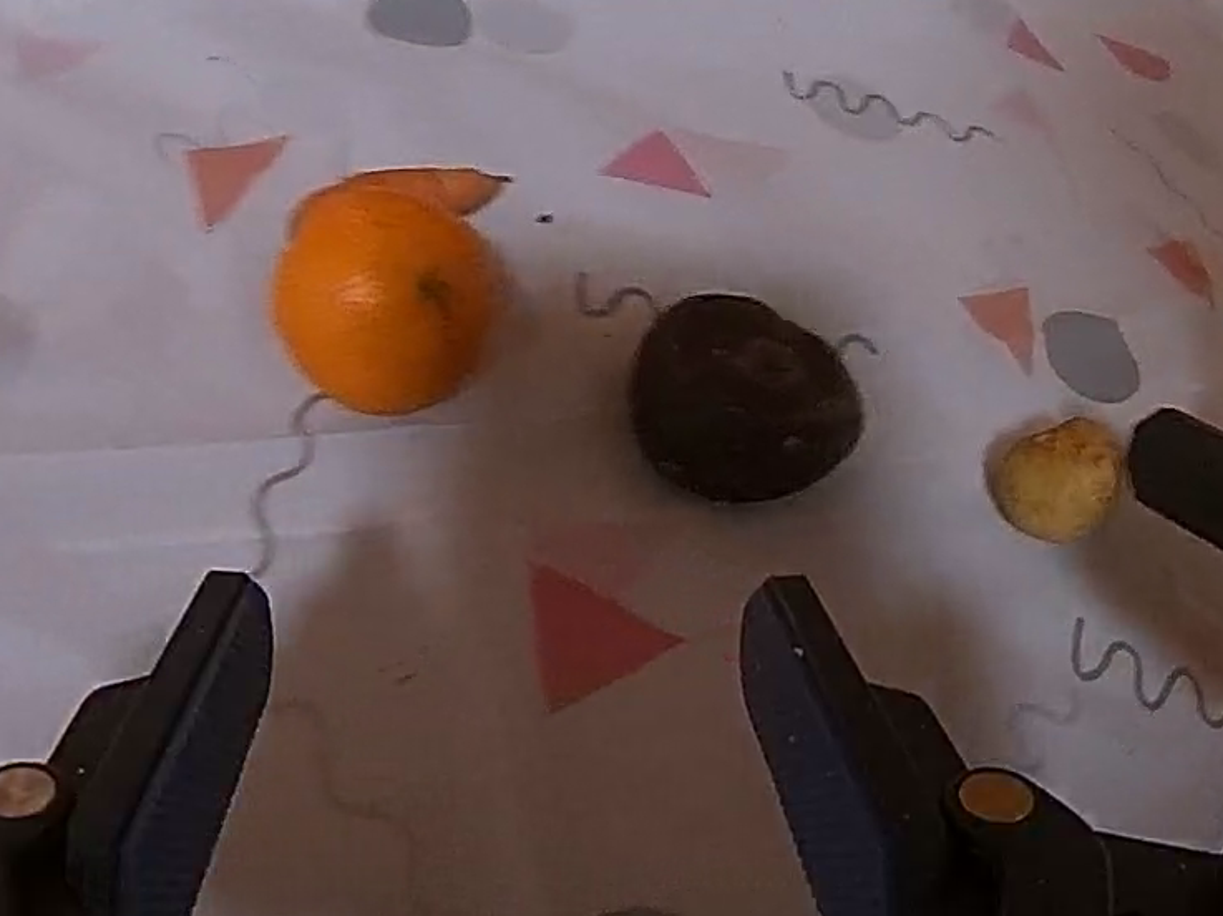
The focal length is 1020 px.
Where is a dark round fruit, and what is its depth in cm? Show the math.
Location: (745, 405)
Edge pixels: (639, 347), (838, 464)
Size in the image = √((838 − 639)² + (464 − 347)²) = 231 px
Physical size ≈ 4.3 cm
Distance from the camera = focal length × physical size ÷ size in the image = 1020 × 4.3 ÷ 231 = 19.0 cm
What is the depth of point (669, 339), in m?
0.187
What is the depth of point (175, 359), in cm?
19.3
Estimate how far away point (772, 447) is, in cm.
17.4
